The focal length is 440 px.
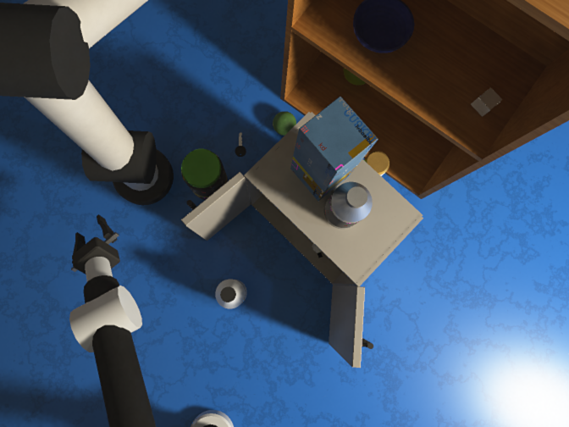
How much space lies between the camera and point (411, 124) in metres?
1.072

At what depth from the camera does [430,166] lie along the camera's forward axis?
1.058 metres

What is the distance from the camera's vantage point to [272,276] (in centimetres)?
101.3

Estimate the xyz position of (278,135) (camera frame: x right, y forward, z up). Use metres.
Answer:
(-0.016, 1.067, 0.192)

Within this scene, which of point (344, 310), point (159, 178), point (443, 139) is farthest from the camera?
point (443, 139)

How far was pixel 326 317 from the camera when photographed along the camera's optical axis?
3.293 ft

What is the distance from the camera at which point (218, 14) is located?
111.0 centimetres

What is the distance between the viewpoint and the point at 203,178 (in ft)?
2.945

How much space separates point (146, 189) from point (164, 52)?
0.363m

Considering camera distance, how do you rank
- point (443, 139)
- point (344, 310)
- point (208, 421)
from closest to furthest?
point (344, 310) < point (208, 421) < point (443, 139)

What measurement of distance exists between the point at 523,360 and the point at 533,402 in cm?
9.0

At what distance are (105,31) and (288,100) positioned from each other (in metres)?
0.548

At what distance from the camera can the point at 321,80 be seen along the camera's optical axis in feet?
3.545

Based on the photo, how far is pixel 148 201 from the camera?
0.995 metres

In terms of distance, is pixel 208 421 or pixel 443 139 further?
pixel 443 139

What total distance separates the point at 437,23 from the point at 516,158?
0.470 m

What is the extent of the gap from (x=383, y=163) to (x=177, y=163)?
48.4 centimetres

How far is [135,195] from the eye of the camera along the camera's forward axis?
0.993 m

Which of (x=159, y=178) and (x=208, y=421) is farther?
(x=159, y=178)

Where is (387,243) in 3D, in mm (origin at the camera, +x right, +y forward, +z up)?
(177, 756, -52)

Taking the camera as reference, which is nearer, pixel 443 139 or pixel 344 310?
pixel 344 310

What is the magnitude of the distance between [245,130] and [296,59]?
0.221m

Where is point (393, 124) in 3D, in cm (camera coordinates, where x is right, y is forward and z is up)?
(26.5, 107.0, 21.8)
